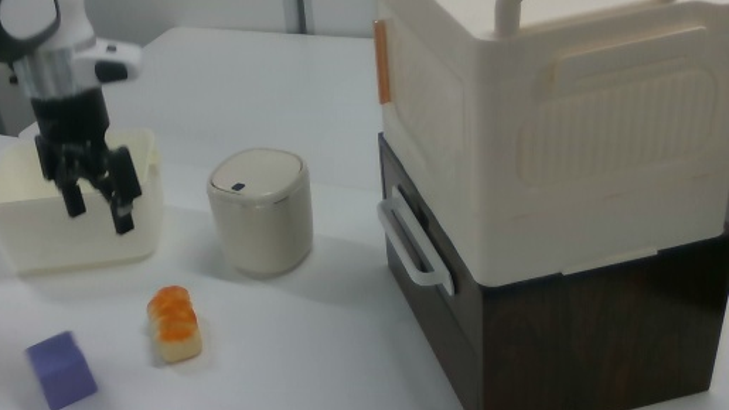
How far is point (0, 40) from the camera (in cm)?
77.1
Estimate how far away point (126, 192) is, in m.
0.93
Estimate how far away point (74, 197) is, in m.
1.01
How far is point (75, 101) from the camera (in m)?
0.90
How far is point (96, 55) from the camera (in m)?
0.87
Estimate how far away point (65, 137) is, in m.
0.91
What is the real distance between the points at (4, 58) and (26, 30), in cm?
3.3
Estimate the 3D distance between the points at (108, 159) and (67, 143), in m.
0.05
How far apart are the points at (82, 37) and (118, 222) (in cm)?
20.4
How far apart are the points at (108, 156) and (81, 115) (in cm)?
5.1
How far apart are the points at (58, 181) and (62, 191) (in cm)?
1.5
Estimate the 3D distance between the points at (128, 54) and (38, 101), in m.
0.11
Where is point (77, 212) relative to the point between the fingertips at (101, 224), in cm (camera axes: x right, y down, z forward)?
-3.4, -1.3, 2.5
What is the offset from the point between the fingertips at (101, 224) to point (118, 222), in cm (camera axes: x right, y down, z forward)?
2.8, -0.2, -4.5
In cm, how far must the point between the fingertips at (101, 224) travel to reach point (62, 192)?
5.9
